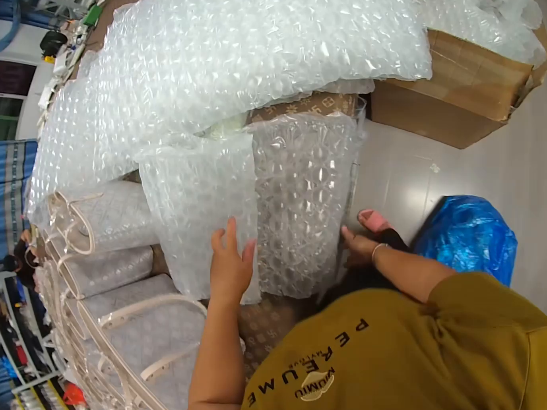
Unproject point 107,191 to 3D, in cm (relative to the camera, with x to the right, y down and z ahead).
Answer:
(-36.3, -3.5, 44.7)

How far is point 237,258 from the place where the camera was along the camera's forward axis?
40.8 cm

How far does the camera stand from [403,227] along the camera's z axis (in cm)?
107.3

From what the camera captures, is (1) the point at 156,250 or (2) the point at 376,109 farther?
(2) the point at 376,109

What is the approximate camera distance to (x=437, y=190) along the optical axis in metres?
1.039

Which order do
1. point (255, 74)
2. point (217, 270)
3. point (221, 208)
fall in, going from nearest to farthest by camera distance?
1. point (255, 74)
2. point (217, 270)
3. point (221, 208)

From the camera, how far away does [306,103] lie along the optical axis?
0.437 meters

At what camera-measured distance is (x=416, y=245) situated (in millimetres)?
949

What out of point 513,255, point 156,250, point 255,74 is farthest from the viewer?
point 513,255

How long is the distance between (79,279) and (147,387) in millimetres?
272

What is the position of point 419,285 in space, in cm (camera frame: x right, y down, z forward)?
(23.3, 12.7, 32.6)

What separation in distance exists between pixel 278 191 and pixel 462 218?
86.0 cm

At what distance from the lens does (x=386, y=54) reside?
0.931 feet

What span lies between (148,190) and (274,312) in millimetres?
354

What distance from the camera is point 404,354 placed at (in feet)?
0.517

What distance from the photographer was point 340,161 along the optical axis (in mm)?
425

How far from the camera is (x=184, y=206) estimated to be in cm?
41.8

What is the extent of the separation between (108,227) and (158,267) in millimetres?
320

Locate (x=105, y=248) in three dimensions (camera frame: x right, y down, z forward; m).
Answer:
(-0.293, 0.069, 0.346)

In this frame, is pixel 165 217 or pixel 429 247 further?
pixel 429 247

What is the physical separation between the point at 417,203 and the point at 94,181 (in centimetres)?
126.6

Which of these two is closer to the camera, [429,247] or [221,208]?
[221,208]

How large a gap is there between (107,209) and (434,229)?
1.139 m
